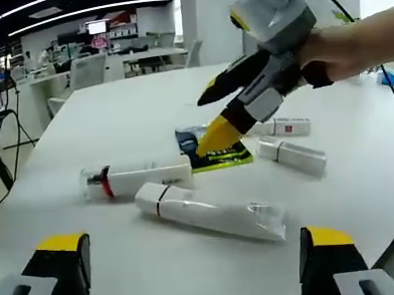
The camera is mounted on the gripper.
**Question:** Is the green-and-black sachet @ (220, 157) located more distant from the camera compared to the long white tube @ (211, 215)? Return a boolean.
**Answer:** True

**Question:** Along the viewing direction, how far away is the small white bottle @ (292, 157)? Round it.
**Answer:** 32 cm

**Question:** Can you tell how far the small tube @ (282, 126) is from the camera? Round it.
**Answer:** 41 cm

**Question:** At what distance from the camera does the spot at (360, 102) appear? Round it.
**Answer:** 57 cm

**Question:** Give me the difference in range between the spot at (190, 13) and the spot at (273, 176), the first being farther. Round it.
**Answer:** 250 cm

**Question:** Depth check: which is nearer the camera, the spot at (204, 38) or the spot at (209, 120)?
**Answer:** The spot at (209, 120)

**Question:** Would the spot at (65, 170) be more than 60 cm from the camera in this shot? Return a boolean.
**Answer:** False

